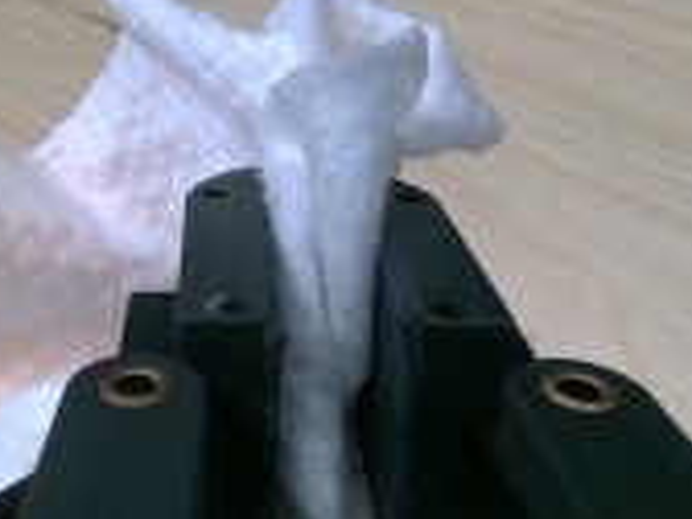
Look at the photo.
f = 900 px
* **range to the spot at pixel (413,471) (metres):** 0.080
* **the spot at pixel (51,47) distance to camera (metres):** 0.420
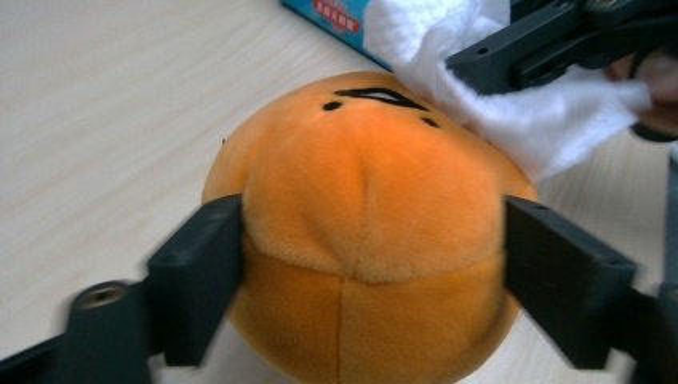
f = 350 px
* **range to the spot at pixel (311,111) (metres):** 0.089
* **the spot at pixel (47,216) distance to camera (metres):** 0.189
